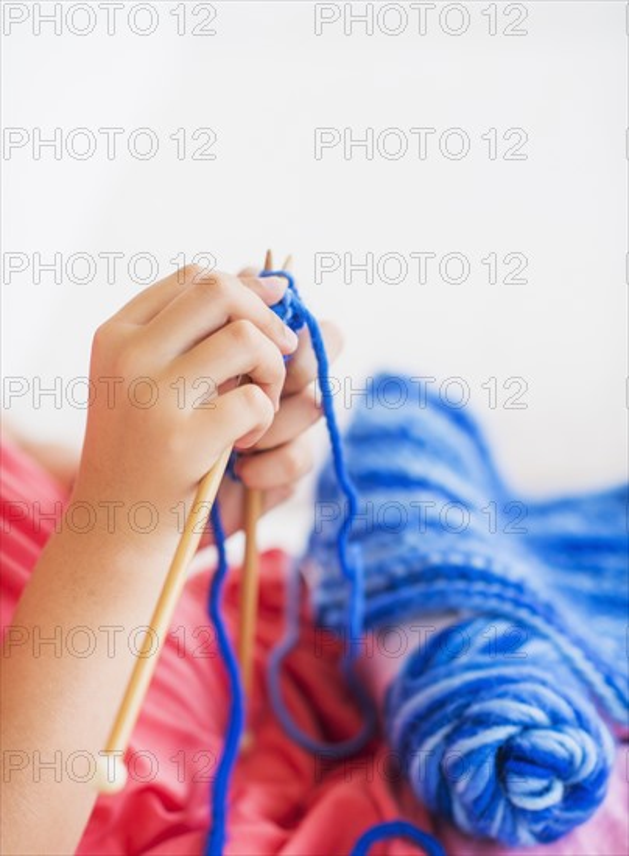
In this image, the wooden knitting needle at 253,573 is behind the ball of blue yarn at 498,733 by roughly 94 mm.
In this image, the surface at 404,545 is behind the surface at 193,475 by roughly 150 mm.
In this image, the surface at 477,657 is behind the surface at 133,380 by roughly 86 mm.
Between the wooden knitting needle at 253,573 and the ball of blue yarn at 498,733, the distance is 154 mm.
